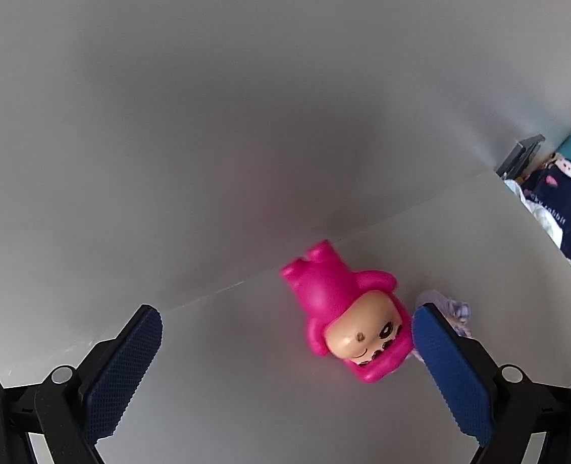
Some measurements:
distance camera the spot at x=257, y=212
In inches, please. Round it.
about 4 in
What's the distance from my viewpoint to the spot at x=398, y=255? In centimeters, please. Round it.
about 19 cm
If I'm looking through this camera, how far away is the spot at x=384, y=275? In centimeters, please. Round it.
about 13 cm
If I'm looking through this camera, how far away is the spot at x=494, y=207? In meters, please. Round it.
about 0.25 m
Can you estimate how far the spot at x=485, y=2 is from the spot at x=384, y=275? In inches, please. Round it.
about 5 in
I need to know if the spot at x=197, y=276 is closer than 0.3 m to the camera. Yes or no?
yes
